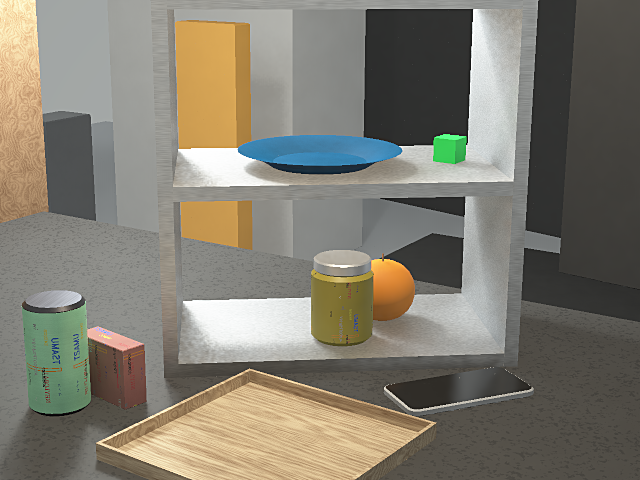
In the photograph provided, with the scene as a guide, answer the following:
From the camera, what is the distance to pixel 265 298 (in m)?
1.54

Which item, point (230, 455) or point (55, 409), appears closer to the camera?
point (230, 455)

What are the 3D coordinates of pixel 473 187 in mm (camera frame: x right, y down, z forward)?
(174, -60, 1237)

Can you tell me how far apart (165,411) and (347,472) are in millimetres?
215

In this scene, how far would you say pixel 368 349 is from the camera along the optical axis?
130.6cm

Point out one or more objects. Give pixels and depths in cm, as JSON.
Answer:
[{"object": "plate", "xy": [319, 153], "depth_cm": 137.4}, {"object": "phone", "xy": [457, 391], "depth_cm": 120.7}]

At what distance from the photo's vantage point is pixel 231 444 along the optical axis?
3.575 feet

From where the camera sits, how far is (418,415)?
1.16 meters

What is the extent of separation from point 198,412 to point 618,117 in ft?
1.89

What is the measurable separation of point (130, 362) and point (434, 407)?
329mm

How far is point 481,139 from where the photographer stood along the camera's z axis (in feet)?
4.54

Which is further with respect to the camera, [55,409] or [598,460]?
[55,409]

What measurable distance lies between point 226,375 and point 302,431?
7.04 inches

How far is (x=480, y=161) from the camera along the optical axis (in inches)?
53.16

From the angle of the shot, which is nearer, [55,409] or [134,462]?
[134,462]

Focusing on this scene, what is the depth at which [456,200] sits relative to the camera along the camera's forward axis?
4904 millimetres

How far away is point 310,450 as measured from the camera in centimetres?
107.8

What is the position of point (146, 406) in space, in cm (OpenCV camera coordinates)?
(-18.9, 18.1, 118.4)
